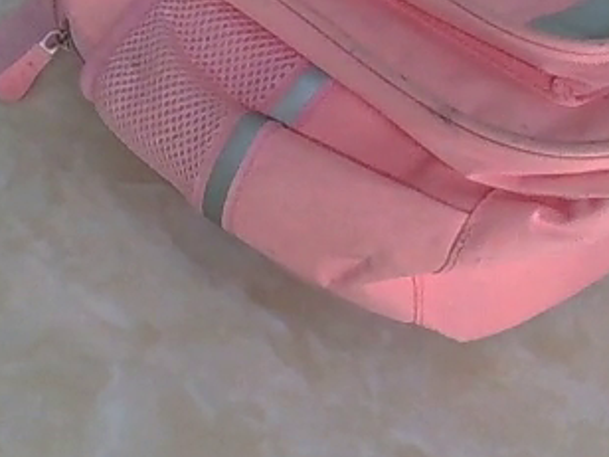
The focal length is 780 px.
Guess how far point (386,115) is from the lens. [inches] Approximately 10.8 in.
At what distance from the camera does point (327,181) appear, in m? Approximately 0.281 m.
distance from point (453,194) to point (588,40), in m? approx 0.065 m
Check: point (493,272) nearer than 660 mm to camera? yes
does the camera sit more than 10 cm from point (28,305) yes
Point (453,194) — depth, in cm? 27.3 cm or so.
